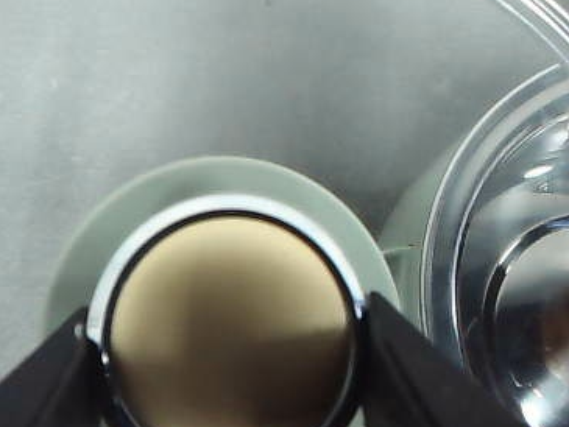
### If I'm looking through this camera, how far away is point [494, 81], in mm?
~472 mm.

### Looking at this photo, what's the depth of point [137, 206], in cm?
~12.4 cm.

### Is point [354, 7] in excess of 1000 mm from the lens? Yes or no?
No.

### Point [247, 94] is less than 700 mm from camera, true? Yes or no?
Yes.

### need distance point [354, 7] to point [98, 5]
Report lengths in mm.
~178 mm.

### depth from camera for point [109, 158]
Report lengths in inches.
~17.3 in.

